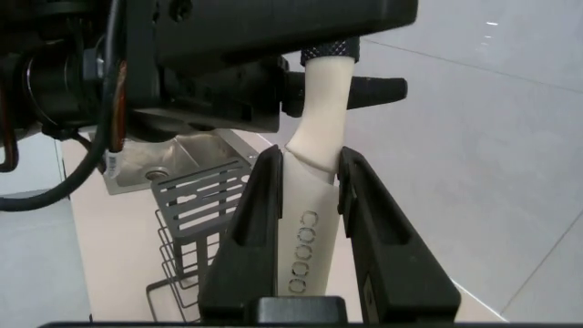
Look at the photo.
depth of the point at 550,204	18.9 inches.
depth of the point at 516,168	20.0 inches.
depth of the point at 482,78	20.7 inches.
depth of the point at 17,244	54.3 inches.
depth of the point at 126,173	27.3 inches.
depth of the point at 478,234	22.6 inches.
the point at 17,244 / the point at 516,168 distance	74.8 inches.
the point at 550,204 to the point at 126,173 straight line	32.7 inches.
